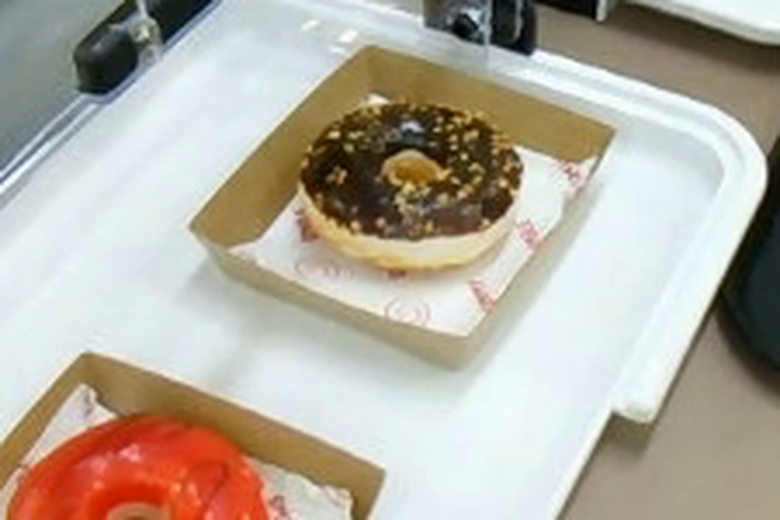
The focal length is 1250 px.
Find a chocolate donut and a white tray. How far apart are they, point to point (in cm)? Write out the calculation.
Chocolate donut: pixel (407, 185), depth ≈ 51.7 cm
White tray: pixel (84, 261), depth ≈ 52.4 cm
Gap in the image plane ≈ 14.6 cm
Depth gap = 52.4 - 51.7 = 0.7 cm
Straight-line distance = √(gap in the image plane² + depth gap²) = √(14.6² + 0.7²) = 14.6 cm
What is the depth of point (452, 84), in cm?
57.0
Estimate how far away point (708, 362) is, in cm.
50.9
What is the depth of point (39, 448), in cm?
44.9
